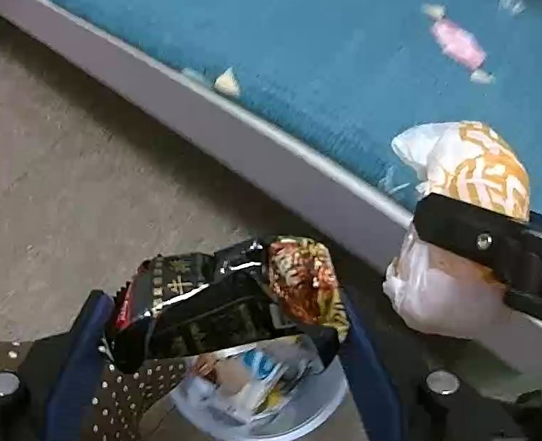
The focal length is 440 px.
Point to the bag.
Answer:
(481, 172)

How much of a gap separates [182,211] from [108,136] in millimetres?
266

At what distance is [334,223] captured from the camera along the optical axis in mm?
558

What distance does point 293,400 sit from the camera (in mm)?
710

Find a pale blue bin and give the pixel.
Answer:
(288, 422)

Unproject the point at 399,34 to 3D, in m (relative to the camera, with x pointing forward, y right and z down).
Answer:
(0.553, 0.186, -0.254)

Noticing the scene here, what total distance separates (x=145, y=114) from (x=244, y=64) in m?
0.544

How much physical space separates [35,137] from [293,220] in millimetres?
644

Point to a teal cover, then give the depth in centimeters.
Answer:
[322, 10], 56.2 centimeters

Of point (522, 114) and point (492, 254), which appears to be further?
point (522, 114)

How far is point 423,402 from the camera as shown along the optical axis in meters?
0.075

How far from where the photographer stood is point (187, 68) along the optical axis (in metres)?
0.513

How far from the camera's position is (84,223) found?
2.806 ft

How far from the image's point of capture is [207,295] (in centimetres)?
11.1

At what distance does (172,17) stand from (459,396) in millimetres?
584

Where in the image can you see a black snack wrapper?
[217,309]

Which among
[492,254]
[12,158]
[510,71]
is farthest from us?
[12,158]

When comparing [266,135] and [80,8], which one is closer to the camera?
[266,135]

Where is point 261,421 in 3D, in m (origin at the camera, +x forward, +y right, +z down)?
(0.689, -0.009, 0.343)

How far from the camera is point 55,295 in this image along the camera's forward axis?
786 mm

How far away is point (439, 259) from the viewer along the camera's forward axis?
0.520 ft
